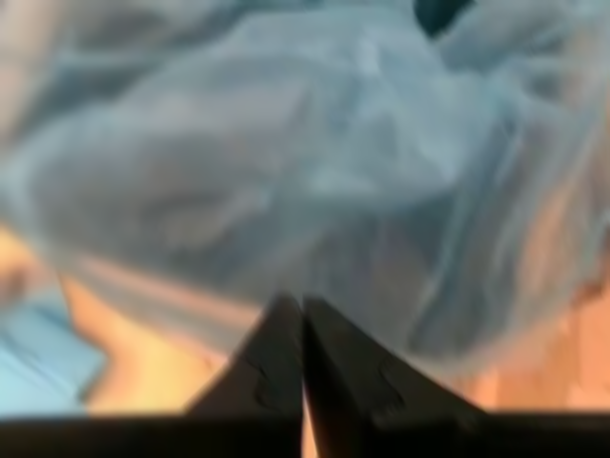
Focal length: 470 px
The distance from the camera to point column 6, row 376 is 357 millimetres.
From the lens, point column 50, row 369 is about 356 millimetres away.
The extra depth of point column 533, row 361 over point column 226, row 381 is 288 millimetres.
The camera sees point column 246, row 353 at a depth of 73 millimetres.
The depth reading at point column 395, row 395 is 62 millimetres.
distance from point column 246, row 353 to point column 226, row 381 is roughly 9 millimetres
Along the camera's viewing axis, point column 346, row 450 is 68 millimetres out.
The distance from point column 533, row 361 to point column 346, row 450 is 333 millimetres.
